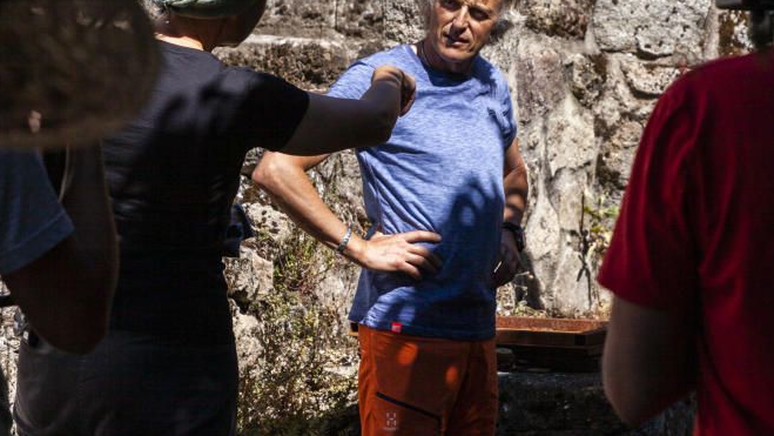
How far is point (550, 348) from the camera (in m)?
4.14
